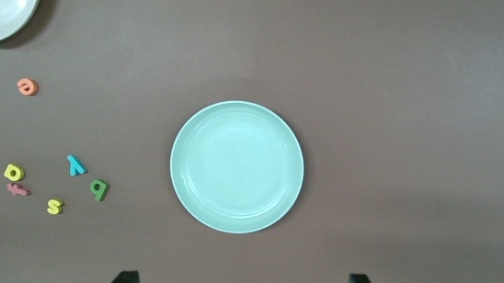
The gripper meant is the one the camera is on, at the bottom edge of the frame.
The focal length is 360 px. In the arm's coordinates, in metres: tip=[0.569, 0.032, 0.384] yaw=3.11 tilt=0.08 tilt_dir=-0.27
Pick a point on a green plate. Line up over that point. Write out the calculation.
Green plate: at (236, 165)
Spot straight below the gripper: (281, 167)
Error right in the picture: about -0.068 m
Error up in the picture: about 0.002 m
Picture right, in the arm's axes = (cos(yaw), sin(yaw)) = (cos(3.11), sin(3.11)) = (-1.000, 0.032)
Picture up, in the arm's axes = (-sin(yaw), cos(yaw)) = (-0.032, -1.000)
Move = error right * picture right + error up * picture up = -0.068 * (-1.000, 0.032) + 0.002 * (-0.032, -1.000) = (0.068, -0.004) m
Target = tip + move = (0.569, 0.032) + (0.068, -0.004) = (0.637, 0.028) m
Distance to move = sqrt(0.068^2 + (-0.004)^2) = 0.068 m
Lined up before moving (within 0.02 m)? 0.068 >= 0.02, so no
